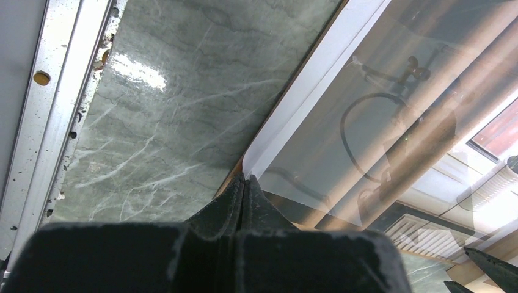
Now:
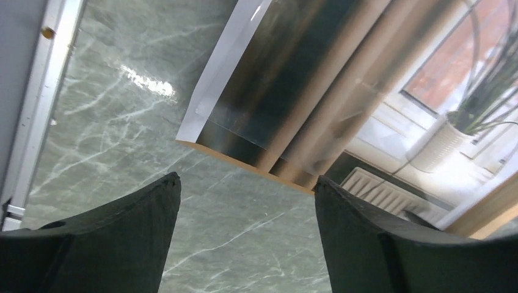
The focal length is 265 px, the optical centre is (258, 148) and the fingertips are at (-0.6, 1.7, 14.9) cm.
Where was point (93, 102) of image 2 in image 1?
[112, 172]
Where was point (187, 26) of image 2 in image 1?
[235, 84]
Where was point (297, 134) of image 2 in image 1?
[350, 191]
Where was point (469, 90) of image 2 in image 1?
out of view
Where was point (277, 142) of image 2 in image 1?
[326, 200]
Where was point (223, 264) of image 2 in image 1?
out of view
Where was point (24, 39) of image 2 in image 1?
[10, 89]
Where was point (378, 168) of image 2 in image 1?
[426, 212]
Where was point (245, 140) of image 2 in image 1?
[293, 202]
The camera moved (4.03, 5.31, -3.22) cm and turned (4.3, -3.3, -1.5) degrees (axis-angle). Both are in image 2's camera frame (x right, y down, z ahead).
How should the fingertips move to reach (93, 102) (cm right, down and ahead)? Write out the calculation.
Same point in image 1: (112, 172)
Lens distortion: small
Corrected for the turn = (112, 172) rotated by (-4.3, 3.3, 1.5) degrees = (129, 188)
Disparity in y = 188 − 102 = 86 px
Pixels from centre = 188 − 148 = 40 px
Depth = (focal length × move down − pixels from centre × move ahead) / disparity = (265 × 5.31 − 40 × (-3.22)) / 86 = (1407.15 − (-128.8)) / 86 = 1535.95 / 86 = 17.9 cm
Right of the camera ≈ -11.3 cm
Down from the camera ≈ -3.1 cm
From the fingertips = (right, down, depth) − fingertips = (-11.3, -3.1, 17.9) − (-0.6, 1.7, 14.9) = (-10.7, -4.8, 3.0) cm
Between the fingers? no
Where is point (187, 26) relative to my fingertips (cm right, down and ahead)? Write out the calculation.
Same point in image 1: (235, 84)
Lens distortion: small
Corrected for the turn = (235, 84) rotated by (-4.3, 3.3, 1.5) degrees = (252, 105)
Disparity in y = 105 − 26 = 79 px
Pixels from centre = 105 − 148 = -43 px
Depth = (focal length × move down − pixels from centre × move ahead) / disparity = (265 × 5.31 − (-43) × (-3.22)) / 79 = (1407.15 − 138.46) / 79 = 1268.69 / 79 = 16.1 cm
Right of the camera = (x − centre x) × depth / focal length = (187 − 258) × 16.1 / 265 = -4.3 cm
Down from the camera = (y − centre y) × depth / focal length = (26 − 148) × 16.1 / 265 = -7.4 cm
From the fingertips = (right, down, depth) − fingertips = (-4.3, -7.4, 16.1) − (-0.6, 1.7, 14.9) = (-3.7, -9.1, 1.2) cm
Between the fingers? no
